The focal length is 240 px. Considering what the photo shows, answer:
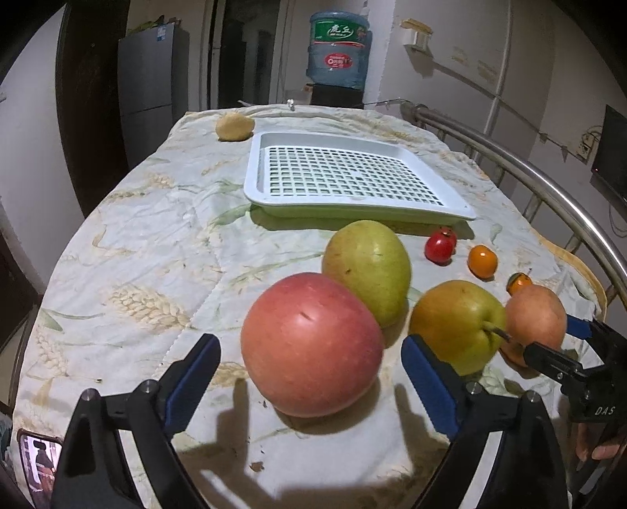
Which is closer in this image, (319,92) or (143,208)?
(143,208)

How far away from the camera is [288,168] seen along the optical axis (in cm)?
32.9

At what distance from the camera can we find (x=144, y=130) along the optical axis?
1.38 meters

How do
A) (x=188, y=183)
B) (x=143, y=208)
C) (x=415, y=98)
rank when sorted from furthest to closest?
(x=415, y=98), (x=188, y=183), (x=143, y=208)

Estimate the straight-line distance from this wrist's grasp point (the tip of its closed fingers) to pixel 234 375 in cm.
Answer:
5.7

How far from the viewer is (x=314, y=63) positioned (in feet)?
2.44

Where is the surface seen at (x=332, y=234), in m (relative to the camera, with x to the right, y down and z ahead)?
(0.023, -0.036, 0.246)

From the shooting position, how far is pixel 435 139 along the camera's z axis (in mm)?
566

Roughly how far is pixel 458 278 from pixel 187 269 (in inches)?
10.64

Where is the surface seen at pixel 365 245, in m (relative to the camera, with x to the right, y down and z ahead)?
(0.036, -0.015, 0.153)

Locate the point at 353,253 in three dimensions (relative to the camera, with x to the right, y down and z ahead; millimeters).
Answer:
(28, -10, 153)

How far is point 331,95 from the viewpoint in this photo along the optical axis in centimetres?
82.0

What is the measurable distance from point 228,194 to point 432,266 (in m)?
0.25

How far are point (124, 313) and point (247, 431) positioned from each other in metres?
0.13

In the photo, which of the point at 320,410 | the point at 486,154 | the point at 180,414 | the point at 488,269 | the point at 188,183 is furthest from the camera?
the point at 486,154

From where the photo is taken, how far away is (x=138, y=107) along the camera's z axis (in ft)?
3.99

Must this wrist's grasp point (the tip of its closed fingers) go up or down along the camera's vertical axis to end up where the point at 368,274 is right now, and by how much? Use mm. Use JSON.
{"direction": "up", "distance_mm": 32}

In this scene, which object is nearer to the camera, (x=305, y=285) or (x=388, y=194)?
(x=305, y=285)

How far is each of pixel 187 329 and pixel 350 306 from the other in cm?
11.8

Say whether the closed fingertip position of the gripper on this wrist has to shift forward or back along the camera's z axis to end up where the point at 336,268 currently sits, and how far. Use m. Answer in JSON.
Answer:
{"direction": "forward", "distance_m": 0.028}

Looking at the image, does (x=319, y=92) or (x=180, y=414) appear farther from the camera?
(x=319, y=92)

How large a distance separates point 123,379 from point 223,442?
80 millimetres

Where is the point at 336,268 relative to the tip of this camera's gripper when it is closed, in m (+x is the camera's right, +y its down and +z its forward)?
(0.018, -0.035, 0.028)

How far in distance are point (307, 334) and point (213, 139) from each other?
0.53 metres

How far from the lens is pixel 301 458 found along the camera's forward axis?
10.4 centimetres

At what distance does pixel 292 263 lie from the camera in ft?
0.69

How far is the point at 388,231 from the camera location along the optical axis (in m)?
0.16
